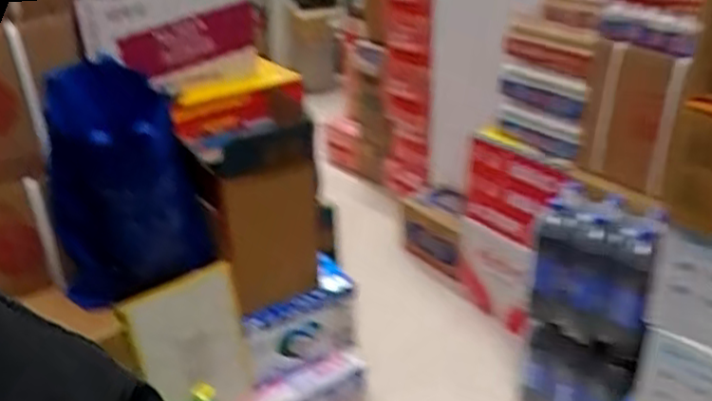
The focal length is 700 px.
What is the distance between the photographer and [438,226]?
2284 mm

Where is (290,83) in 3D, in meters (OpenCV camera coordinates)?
(-0.125, -0.221, 1.327)

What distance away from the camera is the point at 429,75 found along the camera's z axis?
210.2 centimetres

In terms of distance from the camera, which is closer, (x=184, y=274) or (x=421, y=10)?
(x=184, y=274)

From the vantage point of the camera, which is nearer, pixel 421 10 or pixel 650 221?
pixel 650 221

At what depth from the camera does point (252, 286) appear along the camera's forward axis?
4.458 feet

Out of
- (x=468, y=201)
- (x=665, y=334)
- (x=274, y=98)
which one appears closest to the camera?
(x=665, y=334)

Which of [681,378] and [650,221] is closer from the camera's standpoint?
[681,378]

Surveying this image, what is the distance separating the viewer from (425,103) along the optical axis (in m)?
2.202

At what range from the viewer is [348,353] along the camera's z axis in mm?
1522

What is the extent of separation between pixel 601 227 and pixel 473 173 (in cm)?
60.6

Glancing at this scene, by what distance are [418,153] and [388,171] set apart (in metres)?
0.262

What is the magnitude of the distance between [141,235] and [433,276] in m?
1.333

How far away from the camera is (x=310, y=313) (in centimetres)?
146.2

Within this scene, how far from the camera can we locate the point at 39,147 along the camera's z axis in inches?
49.34

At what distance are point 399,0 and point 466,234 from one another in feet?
2.398

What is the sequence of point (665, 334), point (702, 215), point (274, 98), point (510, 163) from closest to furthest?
point (702, 215)
point (665, 334)
point (274, 98)
point (510, 163)

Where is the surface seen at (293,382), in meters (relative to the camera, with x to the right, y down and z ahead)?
(-0.134, 0.393, 1.518)

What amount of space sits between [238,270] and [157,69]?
0.414 metres

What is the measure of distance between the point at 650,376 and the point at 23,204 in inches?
47.57

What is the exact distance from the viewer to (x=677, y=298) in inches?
47.67

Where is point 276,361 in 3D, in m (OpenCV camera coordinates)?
(-0.170, 0.344, 1.504)

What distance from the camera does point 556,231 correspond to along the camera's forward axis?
151.8 cm
